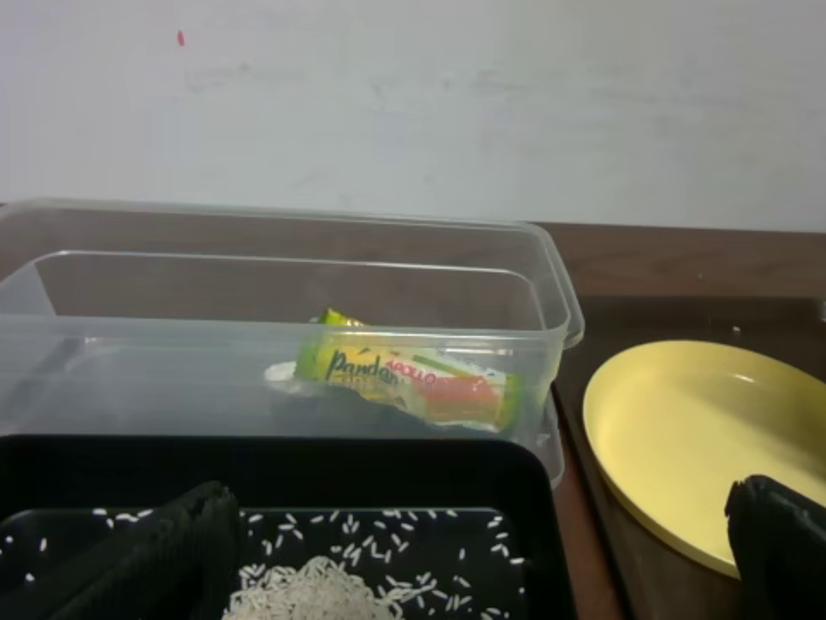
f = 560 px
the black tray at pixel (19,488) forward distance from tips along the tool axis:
124 millimetres
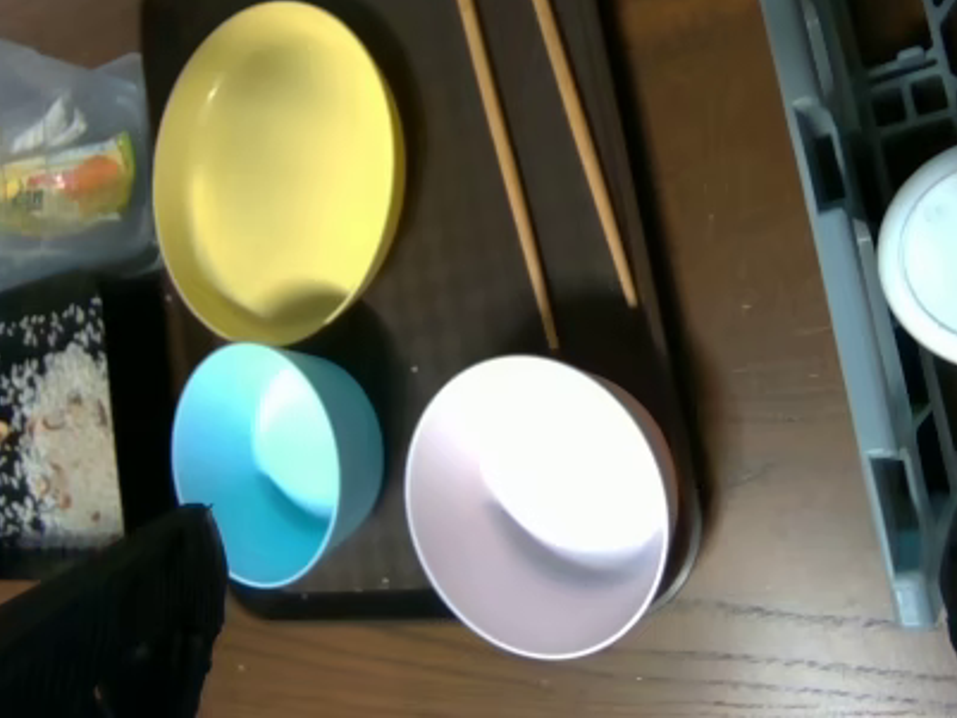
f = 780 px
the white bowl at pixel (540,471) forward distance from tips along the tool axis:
210 millimetres
